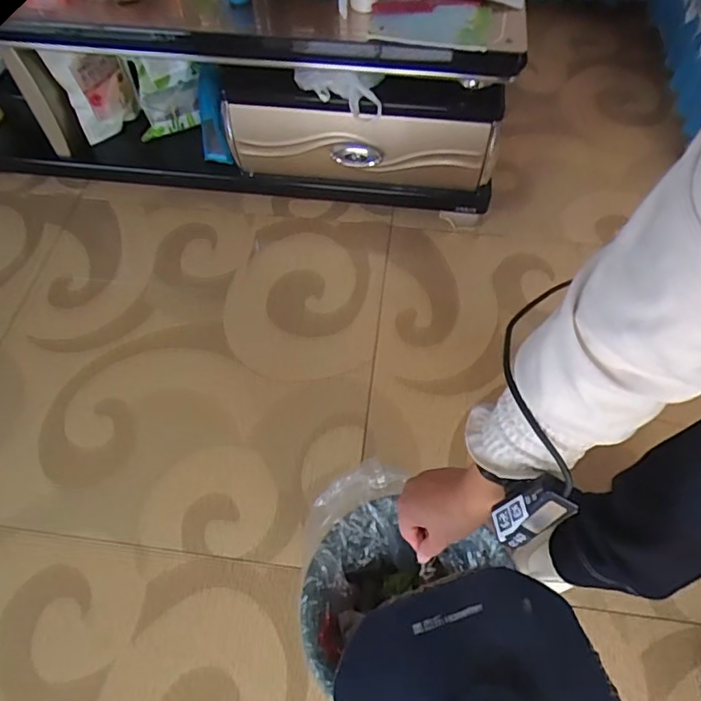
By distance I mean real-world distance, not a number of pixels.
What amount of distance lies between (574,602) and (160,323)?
0.934 m

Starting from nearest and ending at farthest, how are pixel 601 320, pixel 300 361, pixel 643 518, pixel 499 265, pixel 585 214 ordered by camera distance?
pixel 601 320 → pixel 643 518 → pixel 300 361 → pixel 499 265 → pixel 585 214

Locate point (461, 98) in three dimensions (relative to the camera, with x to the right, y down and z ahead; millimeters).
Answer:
(216, -490, 1041)

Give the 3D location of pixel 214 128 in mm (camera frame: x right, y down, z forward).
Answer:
(-286, -465, 1124)

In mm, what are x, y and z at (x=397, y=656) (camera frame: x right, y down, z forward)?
(35, 227, 396)

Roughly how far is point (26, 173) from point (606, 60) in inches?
64.27

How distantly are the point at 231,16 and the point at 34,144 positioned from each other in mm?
706

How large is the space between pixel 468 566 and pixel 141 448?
0.633 m

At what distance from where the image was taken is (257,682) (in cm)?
83.4

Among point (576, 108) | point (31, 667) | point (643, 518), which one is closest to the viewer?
point (643, 518)

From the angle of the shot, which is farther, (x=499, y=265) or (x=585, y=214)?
(x=585, y=214)

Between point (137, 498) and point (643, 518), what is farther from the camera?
point (137, 498)

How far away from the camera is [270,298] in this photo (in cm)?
116.3

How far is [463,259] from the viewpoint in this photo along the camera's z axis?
125.5 centimetres

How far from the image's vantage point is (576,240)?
50.90 inches

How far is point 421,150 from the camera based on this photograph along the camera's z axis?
111.6 cm

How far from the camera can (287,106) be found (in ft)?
3.430

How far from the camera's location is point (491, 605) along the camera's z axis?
0.417 meters

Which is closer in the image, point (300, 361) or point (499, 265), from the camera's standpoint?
point (300, 361)

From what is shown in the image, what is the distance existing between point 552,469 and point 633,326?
15.6 centimetres

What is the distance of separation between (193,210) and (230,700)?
100.2cm

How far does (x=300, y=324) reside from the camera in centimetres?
115.1

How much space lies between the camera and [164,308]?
115.3cm
